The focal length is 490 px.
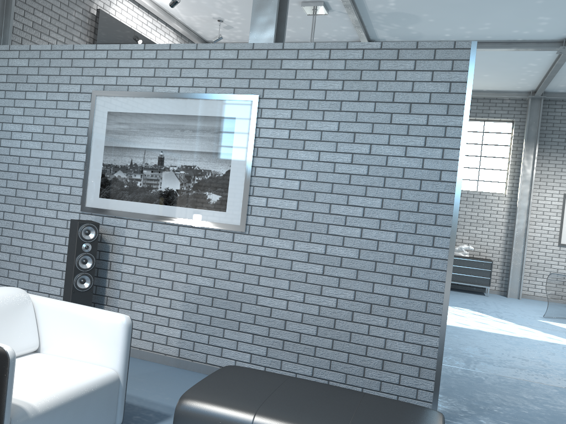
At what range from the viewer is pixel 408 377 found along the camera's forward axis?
323 centimetres

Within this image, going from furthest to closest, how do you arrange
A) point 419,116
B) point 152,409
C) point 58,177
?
point 58,177 → point 419,116 → point 152,409

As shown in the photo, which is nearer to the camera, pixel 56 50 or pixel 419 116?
pixel 419 116

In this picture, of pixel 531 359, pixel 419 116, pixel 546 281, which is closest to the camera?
pixel 419 116

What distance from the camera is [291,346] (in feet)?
11.4

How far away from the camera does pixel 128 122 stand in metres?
3.95

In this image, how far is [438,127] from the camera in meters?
3.20

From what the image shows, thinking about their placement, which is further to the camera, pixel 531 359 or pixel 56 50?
pixel 531 359

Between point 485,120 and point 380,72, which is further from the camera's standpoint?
point 485,120

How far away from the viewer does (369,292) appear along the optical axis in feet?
10.9

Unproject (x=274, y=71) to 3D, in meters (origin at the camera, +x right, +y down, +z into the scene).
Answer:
(-0.06, -1.02, 3.57)

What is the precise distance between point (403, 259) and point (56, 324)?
7.04 ft

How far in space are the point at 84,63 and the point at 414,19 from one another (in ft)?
14.5

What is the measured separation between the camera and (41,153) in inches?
167

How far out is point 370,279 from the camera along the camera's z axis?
3321 millimetres

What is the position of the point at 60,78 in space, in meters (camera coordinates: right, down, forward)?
(-1.90, -1.14, 4.19)

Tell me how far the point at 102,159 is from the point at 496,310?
6.56m

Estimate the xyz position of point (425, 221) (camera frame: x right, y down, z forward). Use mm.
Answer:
(933, 60, 3215)

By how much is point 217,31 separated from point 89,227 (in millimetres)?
5138

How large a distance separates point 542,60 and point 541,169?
263 centimetres

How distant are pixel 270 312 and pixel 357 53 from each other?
1.93 metres

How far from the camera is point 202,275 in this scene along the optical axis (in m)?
3.72

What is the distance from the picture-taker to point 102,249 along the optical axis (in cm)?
402
